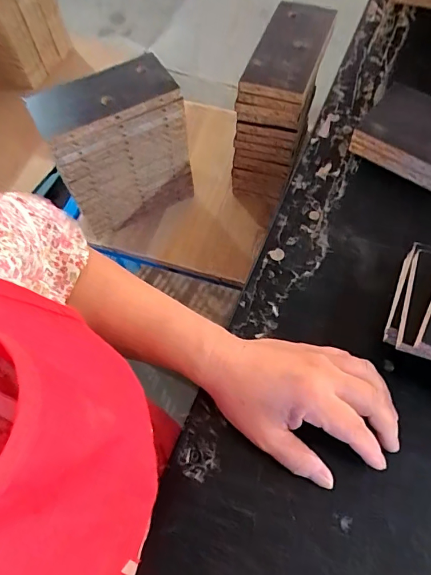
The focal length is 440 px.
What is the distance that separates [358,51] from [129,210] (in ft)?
1.332

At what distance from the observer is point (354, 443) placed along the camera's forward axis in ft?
1.024

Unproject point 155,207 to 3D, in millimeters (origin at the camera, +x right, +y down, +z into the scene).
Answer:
(-102, -137, 759)

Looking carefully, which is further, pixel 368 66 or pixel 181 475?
pixel 368 66

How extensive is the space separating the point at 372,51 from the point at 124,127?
34.2cm

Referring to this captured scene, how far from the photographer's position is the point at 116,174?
25.50 inches

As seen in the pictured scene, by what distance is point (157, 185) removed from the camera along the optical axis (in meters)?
0.721

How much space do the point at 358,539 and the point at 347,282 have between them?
21.2 centimetres

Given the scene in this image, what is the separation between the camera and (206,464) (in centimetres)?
34.7

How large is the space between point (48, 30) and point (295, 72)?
1.364m

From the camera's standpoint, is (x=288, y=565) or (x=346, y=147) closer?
(x=288, y=565)

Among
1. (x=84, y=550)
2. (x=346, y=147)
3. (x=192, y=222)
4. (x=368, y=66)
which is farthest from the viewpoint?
(x=192, y=222)

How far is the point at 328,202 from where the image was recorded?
462 mm

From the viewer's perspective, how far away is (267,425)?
0.322 meters

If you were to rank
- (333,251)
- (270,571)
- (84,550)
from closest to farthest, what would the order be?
(84,550) < (270,571) < (333,251)

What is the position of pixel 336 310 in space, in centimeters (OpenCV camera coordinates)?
(11.0, 2.1, 40.4)

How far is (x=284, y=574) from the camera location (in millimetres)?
311

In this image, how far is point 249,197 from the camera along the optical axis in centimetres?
76.3

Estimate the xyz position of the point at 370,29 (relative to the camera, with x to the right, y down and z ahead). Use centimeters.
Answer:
(20.8, -34.6, 59.5)

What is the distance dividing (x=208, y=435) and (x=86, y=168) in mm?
417

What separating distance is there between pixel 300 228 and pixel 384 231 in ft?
0.275

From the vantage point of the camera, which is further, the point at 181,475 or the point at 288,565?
the point at 181,475

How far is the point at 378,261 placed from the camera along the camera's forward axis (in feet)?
1.400
